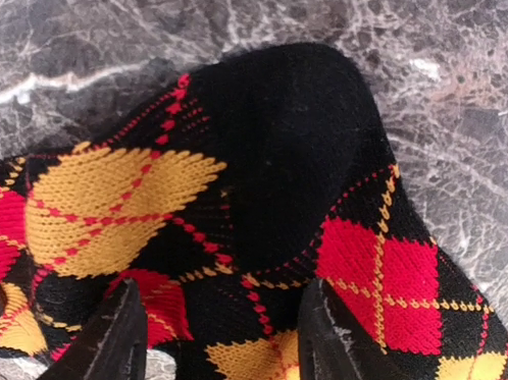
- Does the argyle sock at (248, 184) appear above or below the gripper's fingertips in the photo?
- Above.
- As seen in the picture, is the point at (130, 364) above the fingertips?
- No.
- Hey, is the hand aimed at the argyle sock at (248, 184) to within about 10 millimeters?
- No.
